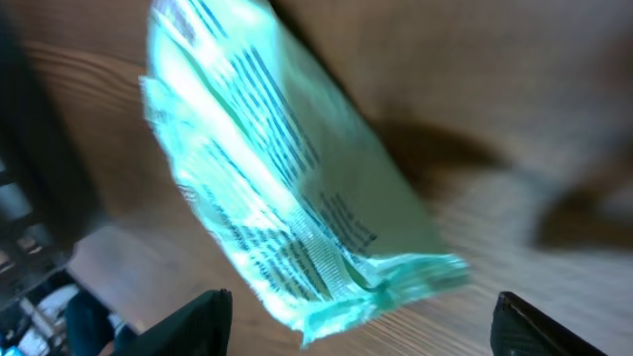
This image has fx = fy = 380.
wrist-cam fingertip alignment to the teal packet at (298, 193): 2 cm left; 2 cm up
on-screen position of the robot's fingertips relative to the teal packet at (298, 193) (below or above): below
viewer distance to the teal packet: 10 cm
